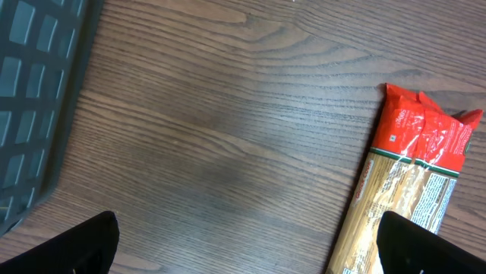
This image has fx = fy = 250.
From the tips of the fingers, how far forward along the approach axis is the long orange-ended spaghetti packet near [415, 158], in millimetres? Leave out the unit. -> 123
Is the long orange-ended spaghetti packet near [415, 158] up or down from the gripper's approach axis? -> down
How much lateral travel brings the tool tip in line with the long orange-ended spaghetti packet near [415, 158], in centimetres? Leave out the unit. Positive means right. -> 15.8
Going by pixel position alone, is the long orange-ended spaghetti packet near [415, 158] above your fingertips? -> yes
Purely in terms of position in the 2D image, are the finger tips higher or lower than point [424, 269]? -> higher
